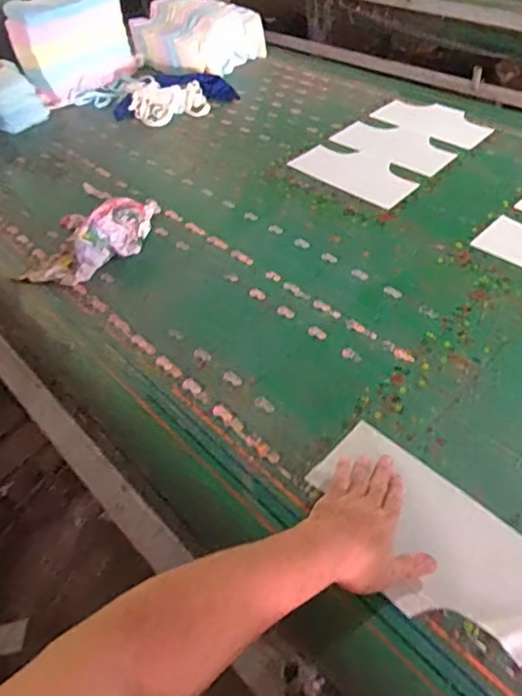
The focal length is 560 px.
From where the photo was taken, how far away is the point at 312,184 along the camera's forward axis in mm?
1193

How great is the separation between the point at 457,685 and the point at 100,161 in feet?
4.238

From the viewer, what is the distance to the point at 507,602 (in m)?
0.613

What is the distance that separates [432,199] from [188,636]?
0.901m

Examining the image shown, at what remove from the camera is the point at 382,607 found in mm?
638

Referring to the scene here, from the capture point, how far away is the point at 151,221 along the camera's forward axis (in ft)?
3.831

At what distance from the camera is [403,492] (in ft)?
2.319

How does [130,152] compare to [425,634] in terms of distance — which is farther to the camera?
[130,152]

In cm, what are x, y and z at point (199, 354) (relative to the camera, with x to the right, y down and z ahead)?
(-9.5, 0.3, 93.6)

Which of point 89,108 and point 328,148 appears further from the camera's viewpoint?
point 89,108

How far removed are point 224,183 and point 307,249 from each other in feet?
1.077

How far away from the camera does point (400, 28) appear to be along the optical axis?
71.42 inches

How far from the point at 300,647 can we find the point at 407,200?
81.1 centimetres

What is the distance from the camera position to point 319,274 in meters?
1.005

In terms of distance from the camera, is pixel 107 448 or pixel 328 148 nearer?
pixel 107 448

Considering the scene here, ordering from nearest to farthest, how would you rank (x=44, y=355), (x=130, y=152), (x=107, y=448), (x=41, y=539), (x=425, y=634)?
(x=425, y=634) < (x=107, y=448) < (x=44, y=355) < (x=130, y=152) < (x=41, y=539)

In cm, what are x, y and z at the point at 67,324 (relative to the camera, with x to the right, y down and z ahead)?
(-33.7, -5.1, 105.1)

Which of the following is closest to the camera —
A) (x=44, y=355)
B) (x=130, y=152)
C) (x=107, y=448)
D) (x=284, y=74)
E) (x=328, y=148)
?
(x=107, y=448)

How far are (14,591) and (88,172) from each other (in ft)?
3.688

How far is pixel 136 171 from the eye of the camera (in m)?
1.354

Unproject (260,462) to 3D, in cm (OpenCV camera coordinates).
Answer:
(0.4, 14.8, 78.9)

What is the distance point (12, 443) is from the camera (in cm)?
189.6

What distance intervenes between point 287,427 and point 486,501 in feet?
0.921
